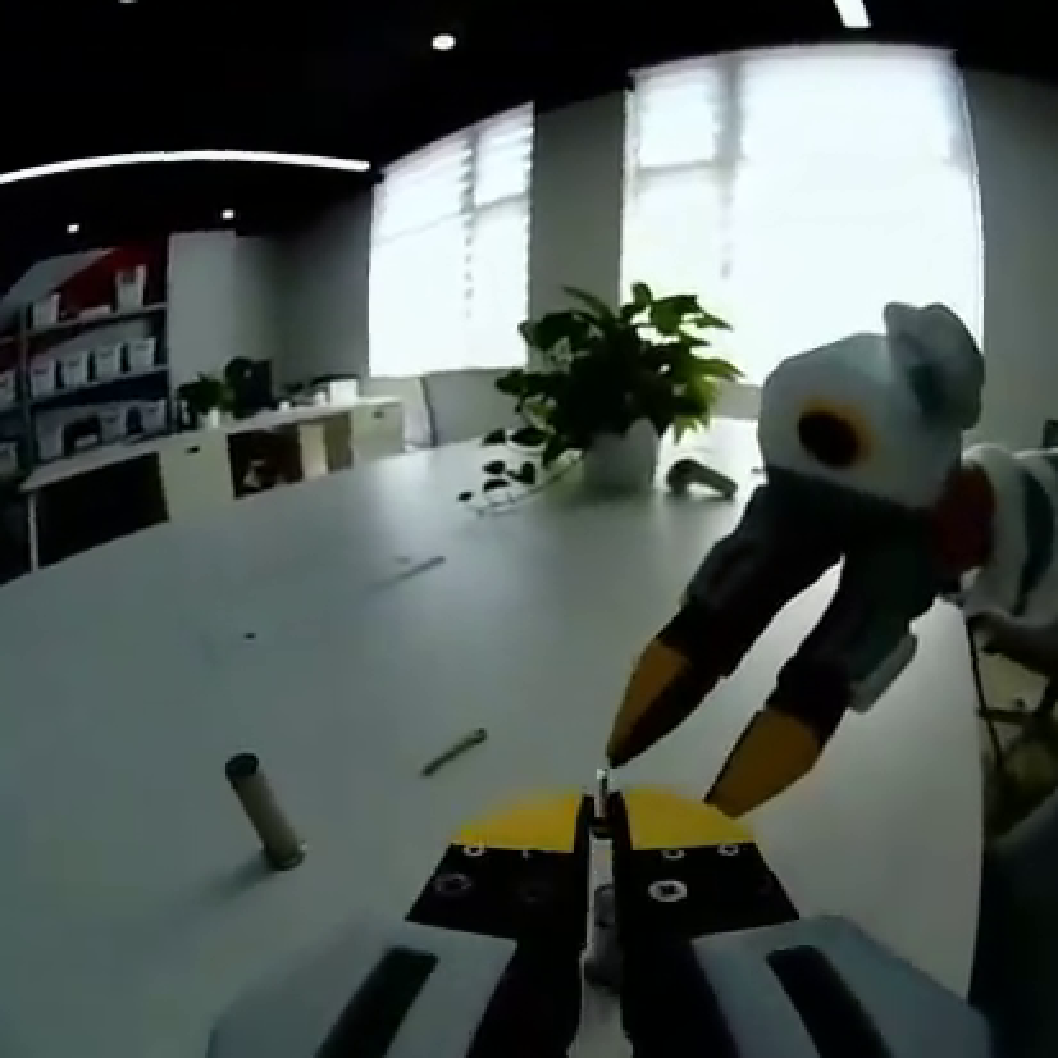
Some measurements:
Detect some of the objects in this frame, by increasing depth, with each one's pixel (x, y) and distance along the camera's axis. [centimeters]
- brown cylindrical tube: [277, 838]; 21.3 cm
- green potted plant: [600, 385]; 85.0 cm
- dark cylindrical object: [687, 472]; 92.2 cm
- office chair: [459, 403]; 171.0 cm
- white cabinet: [193, 470]; 216.3 cm
- green potted plant: [206, 398]; 244.3 cm
- white cabinet: [377, 431]; 305.2 cm

